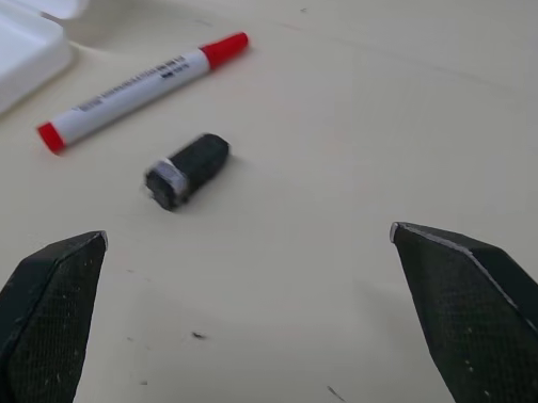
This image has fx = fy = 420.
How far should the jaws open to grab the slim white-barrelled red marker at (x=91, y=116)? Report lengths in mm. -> 15 mm.
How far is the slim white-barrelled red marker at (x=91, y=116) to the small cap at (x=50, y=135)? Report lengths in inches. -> 0.8 in.
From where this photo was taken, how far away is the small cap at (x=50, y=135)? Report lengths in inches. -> 7.7 in.
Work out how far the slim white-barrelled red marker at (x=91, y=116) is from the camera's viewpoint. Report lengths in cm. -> 20.4 cm.
